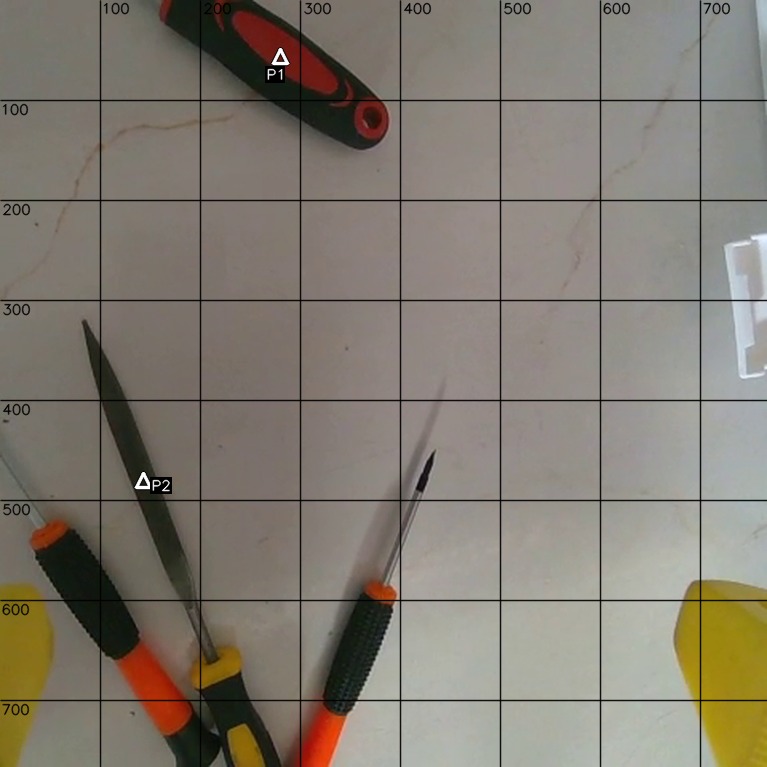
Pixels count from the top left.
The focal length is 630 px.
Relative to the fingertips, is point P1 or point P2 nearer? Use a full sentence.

If you compare point P1 and point P2, the one nearest the gripper jaws is point P2.

